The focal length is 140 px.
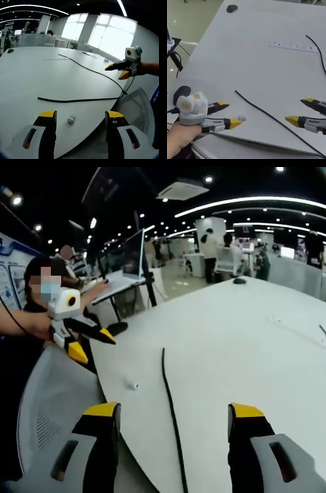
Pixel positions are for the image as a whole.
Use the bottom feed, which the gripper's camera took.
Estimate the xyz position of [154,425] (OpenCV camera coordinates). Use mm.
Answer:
(-18, 178, 226)

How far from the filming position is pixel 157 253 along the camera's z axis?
16.444 ft

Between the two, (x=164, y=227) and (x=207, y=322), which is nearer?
(x=207, y=322)

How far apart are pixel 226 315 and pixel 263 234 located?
16.143 ft

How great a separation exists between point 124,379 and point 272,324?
520 mm

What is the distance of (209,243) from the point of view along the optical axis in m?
2.720

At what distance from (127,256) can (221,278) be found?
2.879 metres

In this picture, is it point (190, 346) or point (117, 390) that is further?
point (190, 346)

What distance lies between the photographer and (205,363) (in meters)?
0.337

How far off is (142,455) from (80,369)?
27.1cm

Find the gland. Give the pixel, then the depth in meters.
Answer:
[133,385], 0.320 meters

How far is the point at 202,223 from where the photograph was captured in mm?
4238

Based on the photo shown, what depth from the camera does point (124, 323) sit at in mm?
569

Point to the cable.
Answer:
[170, 398]

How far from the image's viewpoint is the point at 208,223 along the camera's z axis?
4.124 m

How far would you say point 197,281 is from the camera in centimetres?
375.5

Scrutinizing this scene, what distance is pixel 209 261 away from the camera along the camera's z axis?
301.3cm

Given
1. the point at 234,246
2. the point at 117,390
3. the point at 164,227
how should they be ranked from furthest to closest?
the point at 164,227 > the point at 234,246 > the point at 117,390

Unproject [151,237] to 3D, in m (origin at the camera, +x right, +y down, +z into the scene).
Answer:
(-0.491, -3.577, 4.747)
